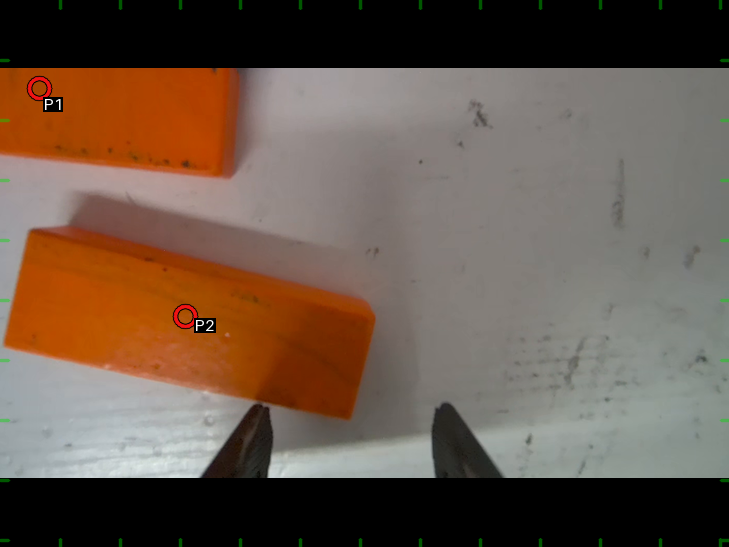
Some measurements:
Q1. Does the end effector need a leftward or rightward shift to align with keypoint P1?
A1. Left.

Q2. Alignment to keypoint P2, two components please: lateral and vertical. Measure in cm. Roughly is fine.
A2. 4 centimeters left / 3 centimeters up.

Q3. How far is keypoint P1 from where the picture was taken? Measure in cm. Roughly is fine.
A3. 8 centimeters.

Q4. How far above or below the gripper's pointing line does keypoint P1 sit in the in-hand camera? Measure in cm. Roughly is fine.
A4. 8 centimeters up.

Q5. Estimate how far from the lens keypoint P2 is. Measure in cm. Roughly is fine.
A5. 9 centimeters.

